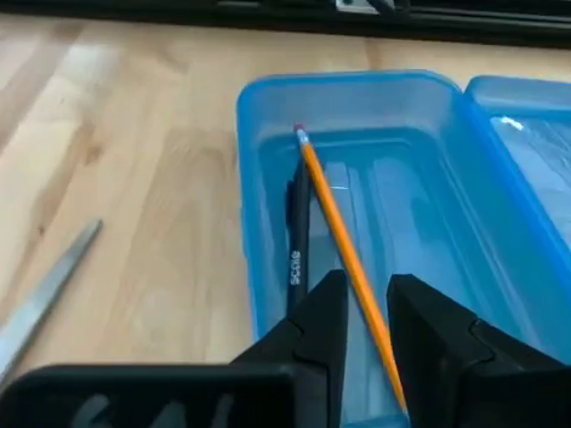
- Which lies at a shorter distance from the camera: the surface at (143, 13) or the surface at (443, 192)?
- The surface at (443, 192)
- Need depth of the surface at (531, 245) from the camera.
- 18 cm
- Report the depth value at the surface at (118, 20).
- 34 cm
